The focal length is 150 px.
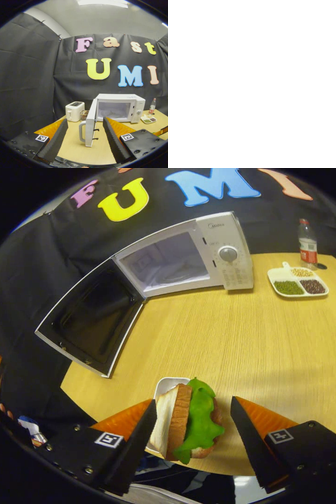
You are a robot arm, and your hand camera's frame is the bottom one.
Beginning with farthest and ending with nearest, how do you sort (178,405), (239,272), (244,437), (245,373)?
(239,272)
(245,373)
(178,405)
(244,437)

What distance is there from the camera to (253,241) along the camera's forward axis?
434mm

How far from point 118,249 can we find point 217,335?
790 mm

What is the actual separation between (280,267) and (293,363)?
15.34 inches

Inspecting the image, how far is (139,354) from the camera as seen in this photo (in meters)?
0.371

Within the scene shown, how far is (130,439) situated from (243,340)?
26.1 cm

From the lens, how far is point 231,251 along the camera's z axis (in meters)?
0.257

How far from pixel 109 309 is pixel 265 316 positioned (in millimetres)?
402

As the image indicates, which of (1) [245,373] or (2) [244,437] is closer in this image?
(2) [244,437]

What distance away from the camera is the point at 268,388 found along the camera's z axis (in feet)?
0.593

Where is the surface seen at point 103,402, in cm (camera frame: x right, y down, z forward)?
(-16.8, 18.5, 32.1)

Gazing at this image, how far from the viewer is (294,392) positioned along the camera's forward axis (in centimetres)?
15.2

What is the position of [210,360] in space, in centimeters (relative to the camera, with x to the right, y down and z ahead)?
(7.8, 5.2, 26.8)

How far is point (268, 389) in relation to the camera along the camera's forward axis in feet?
0.590

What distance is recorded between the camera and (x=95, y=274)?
0.361 m

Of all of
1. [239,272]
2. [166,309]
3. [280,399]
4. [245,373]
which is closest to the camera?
[280,399]

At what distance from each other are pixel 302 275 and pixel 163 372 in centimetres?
47.5

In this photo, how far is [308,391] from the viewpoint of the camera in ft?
0.454

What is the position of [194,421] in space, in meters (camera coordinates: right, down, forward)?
(0.022, 0.091, 0.118)

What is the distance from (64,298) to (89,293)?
0.265 ft

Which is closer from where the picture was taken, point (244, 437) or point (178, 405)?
point (244, 437)

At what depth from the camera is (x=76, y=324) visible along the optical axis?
30.5cm

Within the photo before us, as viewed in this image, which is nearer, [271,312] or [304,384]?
[304,384]
